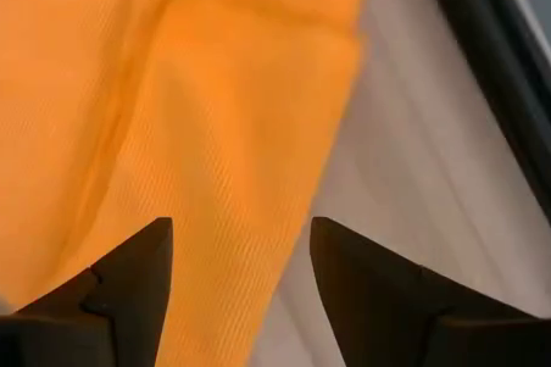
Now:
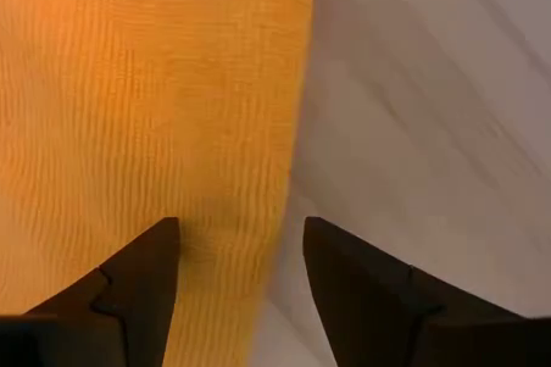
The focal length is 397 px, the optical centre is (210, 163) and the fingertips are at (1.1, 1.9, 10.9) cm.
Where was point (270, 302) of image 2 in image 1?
[278, 297]
